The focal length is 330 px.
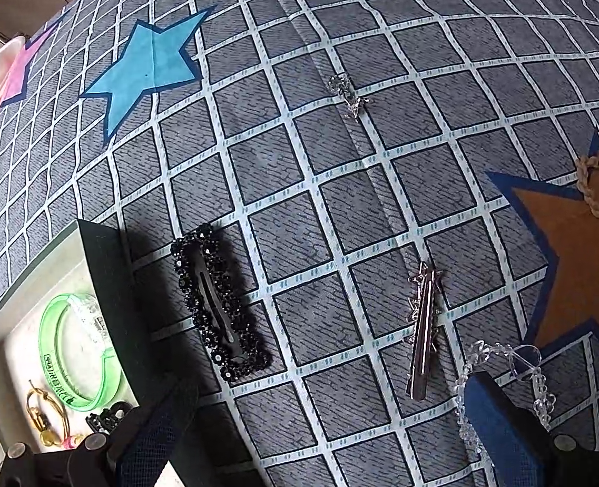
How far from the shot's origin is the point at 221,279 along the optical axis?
0.524 ft

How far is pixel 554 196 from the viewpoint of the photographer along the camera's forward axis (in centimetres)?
14.0

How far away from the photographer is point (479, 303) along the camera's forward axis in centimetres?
14.0

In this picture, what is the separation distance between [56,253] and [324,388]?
184 millimetres

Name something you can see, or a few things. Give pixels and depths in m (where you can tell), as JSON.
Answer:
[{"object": "small black clip", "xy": [108, 418], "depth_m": 0.150}, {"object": "yellow hair tie", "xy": [45, 413]}, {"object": "silver hair clip", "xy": [424, 331], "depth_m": 0.139}, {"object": "worktop", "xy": [432, 78], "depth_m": 0.165}, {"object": "black beaded barrette", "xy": [222, 308], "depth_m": 0.159}, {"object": "green bangle", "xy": [76, 350]}]

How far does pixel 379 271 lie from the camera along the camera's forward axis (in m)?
0.152

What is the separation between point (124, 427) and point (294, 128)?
160mm

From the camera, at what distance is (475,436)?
0.129 metres

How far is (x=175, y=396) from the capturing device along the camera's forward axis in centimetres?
8.7

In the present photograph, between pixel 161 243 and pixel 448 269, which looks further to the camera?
pixel 161 243

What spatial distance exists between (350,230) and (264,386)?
0.297ft

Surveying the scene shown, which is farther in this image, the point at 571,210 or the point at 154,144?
the point at 154,144

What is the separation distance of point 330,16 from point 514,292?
20.8 cm

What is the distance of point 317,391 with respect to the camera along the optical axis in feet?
0.489

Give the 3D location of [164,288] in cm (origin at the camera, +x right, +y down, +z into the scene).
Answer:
(-7.8, 2.4, 17.4)

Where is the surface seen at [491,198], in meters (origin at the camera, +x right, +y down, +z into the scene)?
(0.099, -0.026, 0.147)

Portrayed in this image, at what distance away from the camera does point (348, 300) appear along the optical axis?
15.3 centimetres
